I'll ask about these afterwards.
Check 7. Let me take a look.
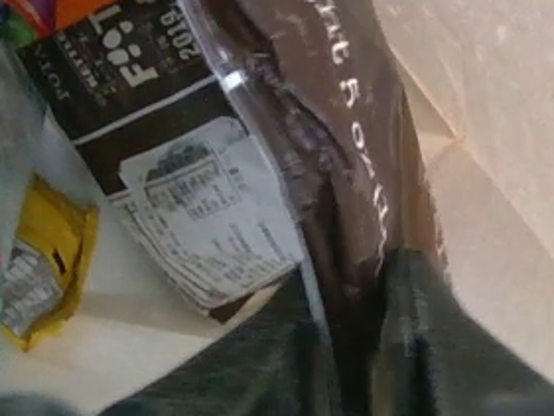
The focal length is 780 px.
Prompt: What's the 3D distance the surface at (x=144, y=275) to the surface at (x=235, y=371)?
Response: Roughly 8.7 inches

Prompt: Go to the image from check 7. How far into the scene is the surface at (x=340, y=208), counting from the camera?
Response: Roughly 4.4 inches

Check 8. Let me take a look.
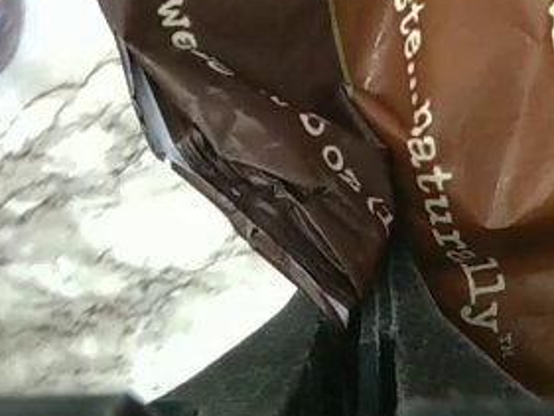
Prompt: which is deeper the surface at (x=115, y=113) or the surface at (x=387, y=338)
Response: The surface at (x=115, y=113)

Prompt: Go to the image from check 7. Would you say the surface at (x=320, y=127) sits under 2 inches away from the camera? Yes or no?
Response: No

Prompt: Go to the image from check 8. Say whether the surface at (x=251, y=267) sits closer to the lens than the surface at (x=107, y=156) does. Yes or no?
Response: Yes

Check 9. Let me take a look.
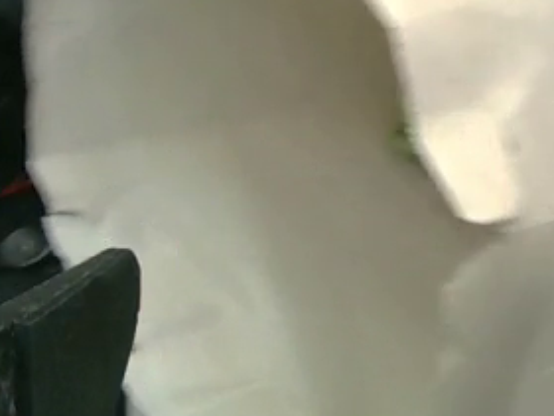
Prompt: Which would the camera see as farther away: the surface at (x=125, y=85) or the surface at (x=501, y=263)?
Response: The surface at (x=125, y=85)

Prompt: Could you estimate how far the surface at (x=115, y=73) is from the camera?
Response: Roughly 14.1 inches

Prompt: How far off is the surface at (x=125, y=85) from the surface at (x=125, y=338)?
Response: Roughly 9.2 inches

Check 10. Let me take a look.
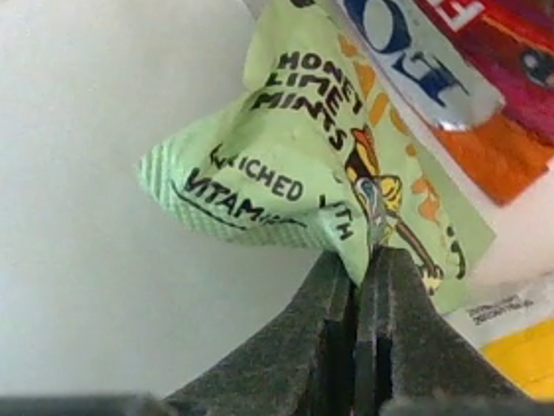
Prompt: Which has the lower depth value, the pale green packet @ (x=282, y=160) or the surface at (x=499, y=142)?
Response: The pale green packet @ (x=282, y=160)

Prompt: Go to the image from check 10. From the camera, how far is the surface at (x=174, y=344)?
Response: Roughly 6.6 inches

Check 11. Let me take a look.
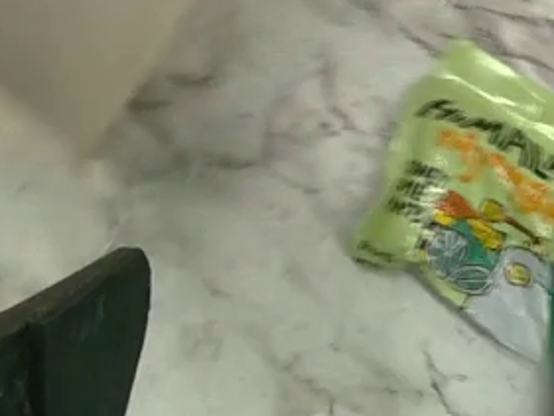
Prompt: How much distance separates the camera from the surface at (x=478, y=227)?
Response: Roughly 10.6 inches

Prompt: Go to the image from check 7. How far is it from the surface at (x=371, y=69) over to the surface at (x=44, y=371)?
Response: Roughly 7.7 inches

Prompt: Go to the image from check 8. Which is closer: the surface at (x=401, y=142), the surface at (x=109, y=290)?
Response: The surface at (x=401, y=142)

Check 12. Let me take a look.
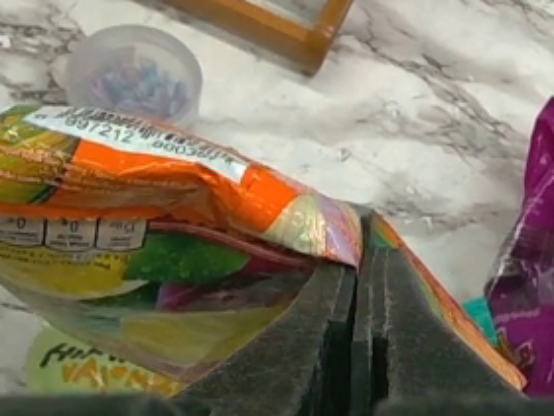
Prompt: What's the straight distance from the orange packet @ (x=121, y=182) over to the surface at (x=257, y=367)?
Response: Roughly 1.9 inches

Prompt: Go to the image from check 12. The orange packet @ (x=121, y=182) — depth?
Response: Roughly 5.0 inches

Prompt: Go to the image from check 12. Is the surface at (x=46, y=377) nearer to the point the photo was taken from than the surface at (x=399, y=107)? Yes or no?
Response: Yes

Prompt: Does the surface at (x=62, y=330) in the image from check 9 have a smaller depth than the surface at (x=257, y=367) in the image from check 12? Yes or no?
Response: No

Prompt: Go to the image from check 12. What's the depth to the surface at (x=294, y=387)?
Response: Roughly 3.3 inches

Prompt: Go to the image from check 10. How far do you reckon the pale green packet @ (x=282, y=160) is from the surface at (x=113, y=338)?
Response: Roughly 2.4 inches

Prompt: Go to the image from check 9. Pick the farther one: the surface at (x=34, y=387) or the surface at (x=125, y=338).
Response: The surface at (x=125, y=338)

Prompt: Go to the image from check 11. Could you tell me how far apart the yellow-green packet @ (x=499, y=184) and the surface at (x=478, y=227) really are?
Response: Roughly 0.7 inches

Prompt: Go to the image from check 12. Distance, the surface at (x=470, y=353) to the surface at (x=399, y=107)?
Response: Roughly 14.4 inches

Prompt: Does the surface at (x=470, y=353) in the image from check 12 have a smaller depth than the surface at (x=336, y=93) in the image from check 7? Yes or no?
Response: Yes

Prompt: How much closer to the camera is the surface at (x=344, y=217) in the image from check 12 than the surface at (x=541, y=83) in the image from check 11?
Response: 5.7 inches

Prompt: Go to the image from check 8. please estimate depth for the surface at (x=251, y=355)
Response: Roughly 3.7 inches

